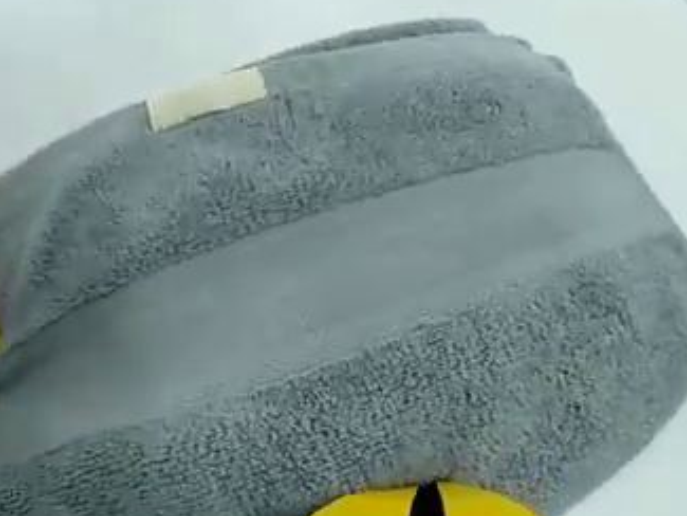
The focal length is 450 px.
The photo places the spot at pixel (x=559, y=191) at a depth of 5.5 inches.
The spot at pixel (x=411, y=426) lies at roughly 4.1 inches from the camera.
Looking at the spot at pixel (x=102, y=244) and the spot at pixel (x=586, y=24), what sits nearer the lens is the spot at pixel (x=102, y=244).
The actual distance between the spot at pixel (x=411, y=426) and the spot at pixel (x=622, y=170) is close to 5.1 inches.
